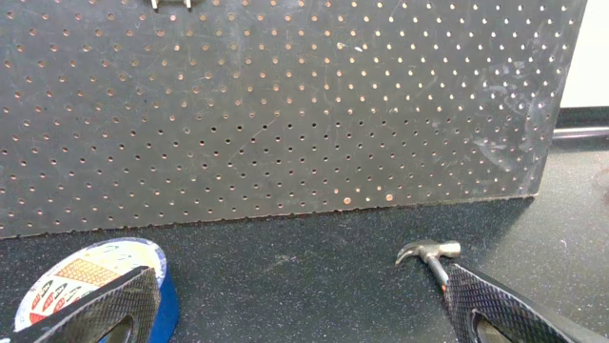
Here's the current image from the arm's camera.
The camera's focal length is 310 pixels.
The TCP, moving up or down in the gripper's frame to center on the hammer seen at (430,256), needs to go 133 mm down.
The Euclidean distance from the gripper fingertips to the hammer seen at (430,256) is 232 mm.
